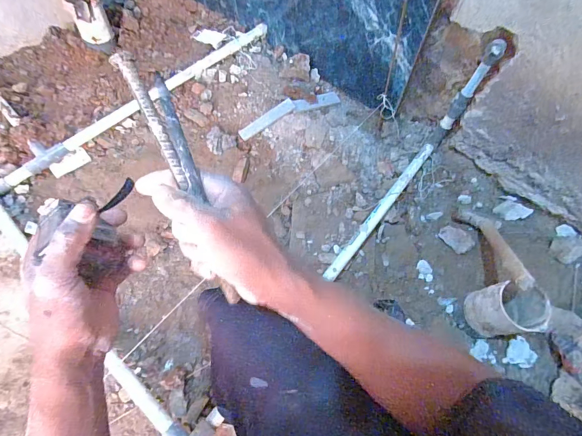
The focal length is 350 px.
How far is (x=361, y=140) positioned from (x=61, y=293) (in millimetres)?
840

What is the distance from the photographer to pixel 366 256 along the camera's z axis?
2.748ft

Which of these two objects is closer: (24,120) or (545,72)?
(545,72)

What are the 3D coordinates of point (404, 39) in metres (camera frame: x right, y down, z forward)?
(0.248, -0.392, 0.771)

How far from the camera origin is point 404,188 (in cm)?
90.3

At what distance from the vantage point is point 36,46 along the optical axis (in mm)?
1056

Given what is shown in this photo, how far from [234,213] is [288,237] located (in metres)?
0.60

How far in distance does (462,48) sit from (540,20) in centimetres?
15.3

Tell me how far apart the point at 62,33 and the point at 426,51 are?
1064 mm

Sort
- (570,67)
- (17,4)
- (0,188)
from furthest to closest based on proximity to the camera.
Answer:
1. (17,4)
2. (0,188)
3. (570,67)

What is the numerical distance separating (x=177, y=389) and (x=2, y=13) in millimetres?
1115

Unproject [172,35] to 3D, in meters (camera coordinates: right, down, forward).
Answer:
(-0.385, -0.593, 1.143)

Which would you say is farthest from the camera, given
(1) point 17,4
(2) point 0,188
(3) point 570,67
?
(1) point 17,4

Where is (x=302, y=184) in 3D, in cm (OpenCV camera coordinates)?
(2.9, -8.7, 91.6)

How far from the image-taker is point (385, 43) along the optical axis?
81.3cm

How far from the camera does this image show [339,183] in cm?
91.8

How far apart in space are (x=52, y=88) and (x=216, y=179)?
0.99m

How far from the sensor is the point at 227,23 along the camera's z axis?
3.729ft

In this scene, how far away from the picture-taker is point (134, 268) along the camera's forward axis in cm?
32.2

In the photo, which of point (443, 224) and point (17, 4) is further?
point (17, 4)

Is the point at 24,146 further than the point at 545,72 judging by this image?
Yes

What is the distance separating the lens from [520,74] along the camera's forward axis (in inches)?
26.89

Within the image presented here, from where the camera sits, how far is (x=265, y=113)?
998 millimetres
